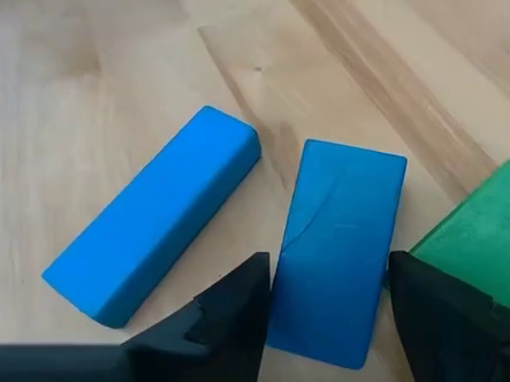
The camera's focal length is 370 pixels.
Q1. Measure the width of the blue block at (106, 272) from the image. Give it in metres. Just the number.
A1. 0.025

